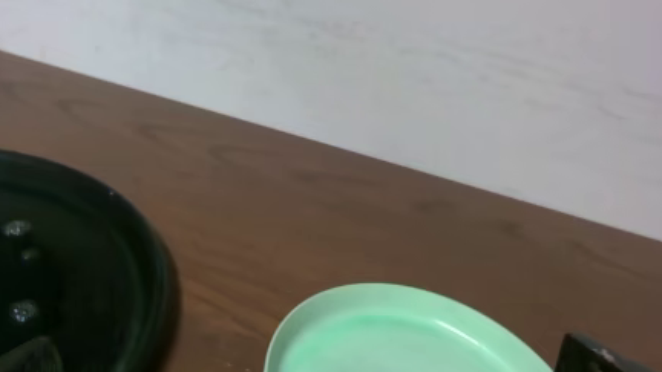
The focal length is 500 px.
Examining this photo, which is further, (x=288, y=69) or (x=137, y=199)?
(x=288, y=69)

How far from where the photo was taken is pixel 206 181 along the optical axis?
0.495 m

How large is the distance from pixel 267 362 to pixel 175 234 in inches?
6.57

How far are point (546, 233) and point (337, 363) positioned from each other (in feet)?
1.100

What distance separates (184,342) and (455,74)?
1.368 feet

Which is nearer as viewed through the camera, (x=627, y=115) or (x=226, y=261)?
(x=226, y=261)

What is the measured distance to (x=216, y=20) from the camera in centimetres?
60.5

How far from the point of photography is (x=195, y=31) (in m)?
0.616

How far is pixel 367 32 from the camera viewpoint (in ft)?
1.887

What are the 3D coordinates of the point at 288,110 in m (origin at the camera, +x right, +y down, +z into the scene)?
(-0.055, -0.095, 0.634)

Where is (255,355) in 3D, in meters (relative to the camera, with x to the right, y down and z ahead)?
(-0.050, 0.110, 0.317)

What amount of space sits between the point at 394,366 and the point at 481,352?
6.5 cm

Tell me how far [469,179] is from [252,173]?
26.9 centimetres

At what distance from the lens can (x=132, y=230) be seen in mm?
380

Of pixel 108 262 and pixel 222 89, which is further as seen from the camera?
pixel 222 89

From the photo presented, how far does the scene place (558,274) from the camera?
0.484m

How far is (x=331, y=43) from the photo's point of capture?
588 millimetres

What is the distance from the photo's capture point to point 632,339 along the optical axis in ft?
1.386

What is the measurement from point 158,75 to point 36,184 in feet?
0.936

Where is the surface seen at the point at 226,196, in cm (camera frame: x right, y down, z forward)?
(-10.3, 1.1, 48.0)

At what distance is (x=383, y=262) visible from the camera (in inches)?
17.37
